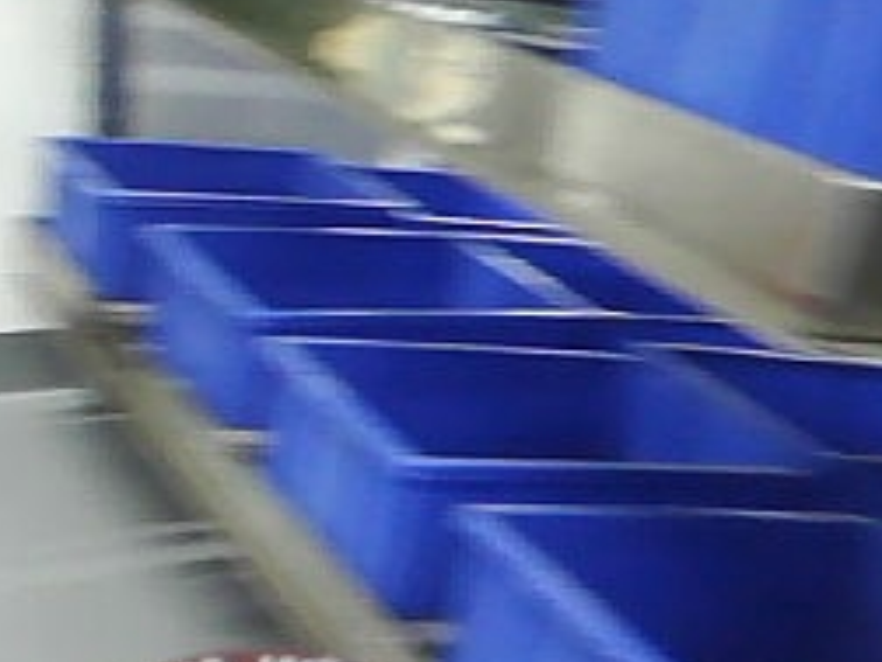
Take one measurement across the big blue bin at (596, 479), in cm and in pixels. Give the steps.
Actual size ≈ 53.1 cm
Edges: (271, 479), (806, 479)
Size in the image = 806 − 271 = 535 px
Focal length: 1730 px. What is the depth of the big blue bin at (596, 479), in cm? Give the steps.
Distance = focal length × actual size ÷ size in the image = 1730 × 53.1 ÷ 535 = 171.7 cm
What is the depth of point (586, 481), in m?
1.621
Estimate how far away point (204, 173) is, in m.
2.525
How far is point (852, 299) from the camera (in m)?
1.004
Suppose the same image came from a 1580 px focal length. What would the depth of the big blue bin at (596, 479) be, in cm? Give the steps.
Distance = focal length × actual size ÷ size in the image = 1580 × 53.1 ÷ 535 = 156.8 cm
